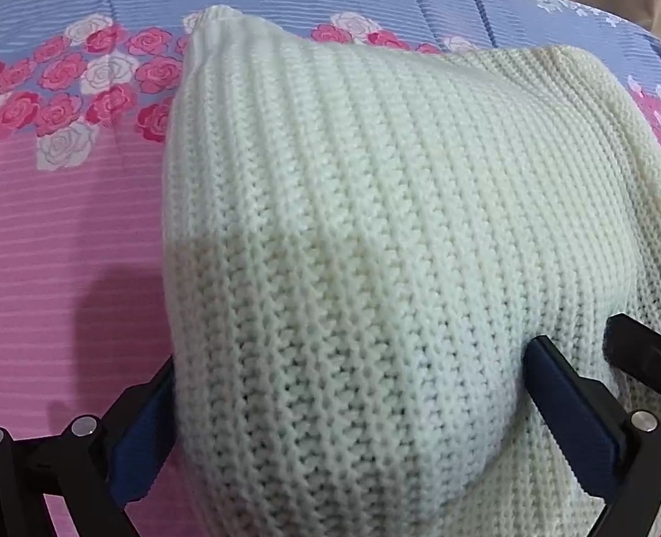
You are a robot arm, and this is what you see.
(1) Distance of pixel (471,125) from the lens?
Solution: Depth: 111 mm.
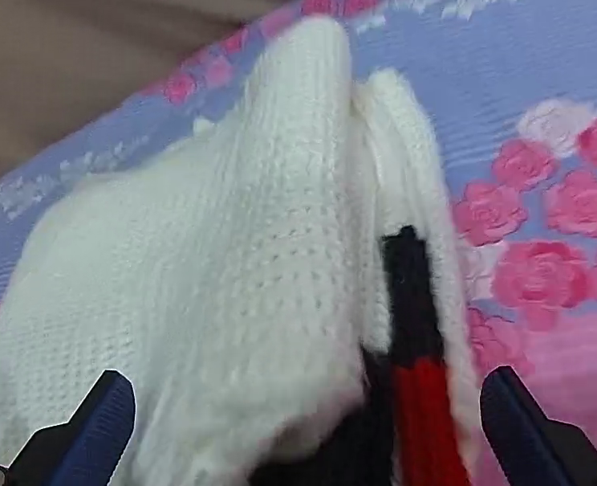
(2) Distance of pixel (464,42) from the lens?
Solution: Depth: 236 mm.
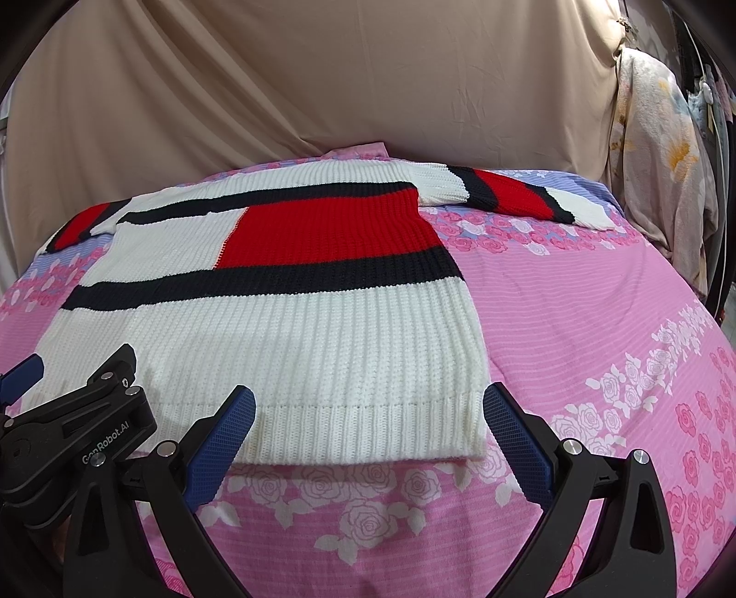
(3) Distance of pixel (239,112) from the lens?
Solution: Depth: 419 mm.
